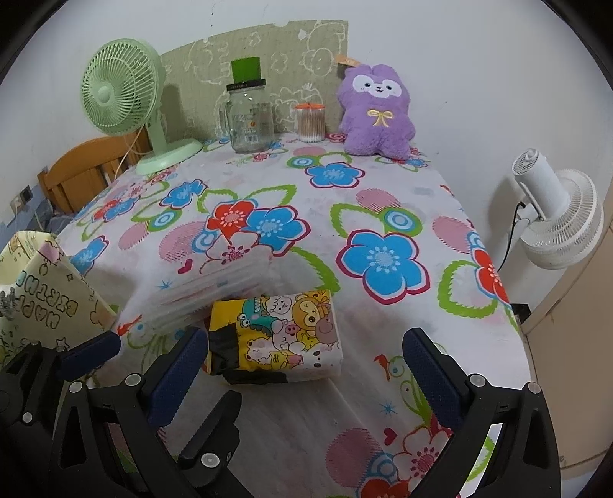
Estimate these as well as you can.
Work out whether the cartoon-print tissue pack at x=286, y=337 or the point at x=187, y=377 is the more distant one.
The cartoon-print tissue pack at x=286, y=337.
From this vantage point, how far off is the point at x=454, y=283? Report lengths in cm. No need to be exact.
17 cm.
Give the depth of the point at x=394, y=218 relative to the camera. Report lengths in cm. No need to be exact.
24 cm.
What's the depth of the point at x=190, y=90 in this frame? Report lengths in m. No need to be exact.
0.43 m.
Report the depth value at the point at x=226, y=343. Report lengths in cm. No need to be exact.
12 cm.
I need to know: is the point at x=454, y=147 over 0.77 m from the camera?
No.
